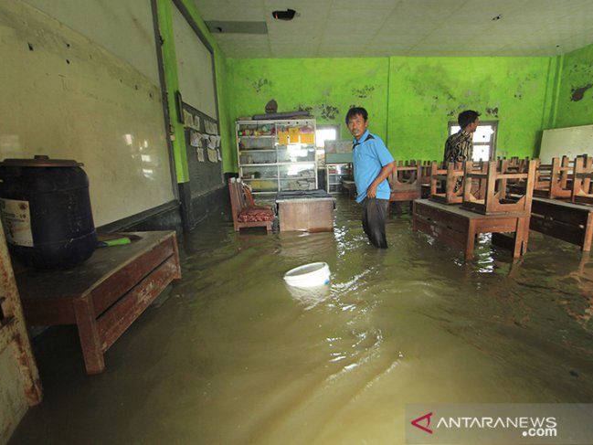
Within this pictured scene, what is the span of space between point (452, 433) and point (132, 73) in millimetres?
4294

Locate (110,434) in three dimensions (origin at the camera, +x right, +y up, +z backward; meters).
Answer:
(-0.79, -0.90, -1.29)

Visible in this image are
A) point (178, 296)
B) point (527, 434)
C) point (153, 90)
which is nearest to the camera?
point (527, 434)

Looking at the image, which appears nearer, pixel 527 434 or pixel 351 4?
pixel 527 434

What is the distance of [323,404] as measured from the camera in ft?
4.55

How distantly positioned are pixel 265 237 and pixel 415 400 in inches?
132

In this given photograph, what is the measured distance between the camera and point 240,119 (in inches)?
354

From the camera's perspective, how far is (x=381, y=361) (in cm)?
165

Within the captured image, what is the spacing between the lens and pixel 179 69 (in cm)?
506

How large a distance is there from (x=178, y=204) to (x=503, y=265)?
14.4 ft

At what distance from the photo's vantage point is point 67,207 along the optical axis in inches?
68.1

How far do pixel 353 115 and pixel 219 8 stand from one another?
4.61 m

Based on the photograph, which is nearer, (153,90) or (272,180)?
(153,90)

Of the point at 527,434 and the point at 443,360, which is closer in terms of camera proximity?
the point at 527,434

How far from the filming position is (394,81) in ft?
29.8

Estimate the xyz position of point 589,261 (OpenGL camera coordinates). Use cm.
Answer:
(309, -41, -304)

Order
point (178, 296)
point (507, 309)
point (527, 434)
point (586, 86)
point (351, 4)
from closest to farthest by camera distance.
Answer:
point (527, 434) < point (507, 309) < point (178, 296) < point (351, 4) < point (586, 86)

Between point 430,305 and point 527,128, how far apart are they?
34.2 feet

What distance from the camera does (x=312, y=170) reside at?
927 centimetres

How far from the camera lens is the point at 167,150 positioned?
177 inches

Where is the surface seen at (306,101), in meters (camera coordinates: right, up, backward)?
(0.32, 3.70, -9.12)

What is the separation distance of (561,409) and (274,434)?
1267 mm

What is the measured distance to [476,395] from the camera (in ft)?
4.56
